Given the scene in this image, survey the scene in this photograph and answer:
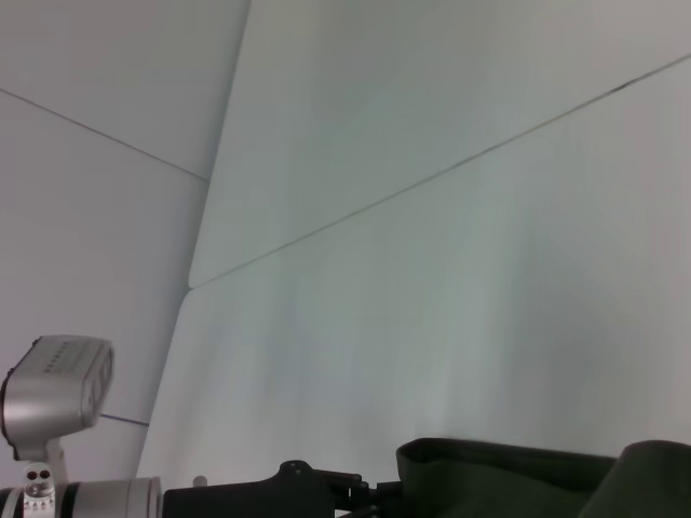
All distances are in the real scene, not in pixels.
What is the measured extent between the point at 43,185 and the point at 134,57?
26.1 centimetres

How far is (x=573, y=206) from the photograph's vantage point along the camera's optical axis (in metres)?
0.417

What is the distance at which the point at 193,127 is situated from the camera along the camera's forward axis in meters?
1.078

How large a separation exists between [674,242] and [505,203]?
0.443ft

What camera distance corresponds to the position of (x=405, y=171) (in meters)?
0.589

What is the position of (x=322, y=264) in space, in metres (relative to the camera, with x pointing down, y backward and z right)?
(0.003, -0.658, -0.031)

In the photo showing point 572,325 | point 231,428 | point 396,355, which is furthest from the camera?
point 231,428

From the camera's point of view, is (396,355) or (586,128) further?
(396,355)

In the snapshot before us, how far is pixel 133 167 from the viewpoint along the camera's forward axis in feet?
3.318

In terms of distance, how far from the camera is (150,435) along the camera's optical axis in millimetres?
905

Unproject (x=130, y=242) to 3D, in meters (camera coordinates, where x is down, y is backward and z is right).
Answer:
(-0.029, -0.984, -0.333)

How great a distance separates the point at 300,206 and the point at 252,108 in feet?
1.031

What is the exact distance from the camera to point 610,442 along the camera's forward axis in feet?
1.128

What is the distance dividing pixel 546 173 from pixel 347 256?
0.760 ft

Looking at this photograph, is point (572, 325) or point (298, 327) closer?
point (572, 325)

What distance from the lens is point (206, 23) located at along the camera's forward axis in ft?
3.711

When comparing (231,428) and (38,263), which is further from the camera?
(38,263)

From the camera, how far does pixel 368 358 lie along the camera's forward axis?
1.777 feet

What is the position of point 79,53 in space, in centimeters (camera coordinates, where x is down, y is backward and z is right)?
(-31.7, -100.6, -41.6)

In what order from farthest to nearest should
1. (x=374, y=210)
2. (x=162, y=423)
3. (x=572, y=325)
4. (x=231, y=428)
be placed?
1. (x=162, y=423)
2. (x=231, y=428)
3. (x=374, y=210)
4. (x=572, y=325)

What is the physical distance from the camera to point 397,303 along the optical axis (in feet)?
1.748

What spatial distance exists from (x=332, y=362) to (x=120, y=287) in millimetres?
499

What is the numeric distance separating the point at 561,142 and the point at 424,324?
0.163 meters
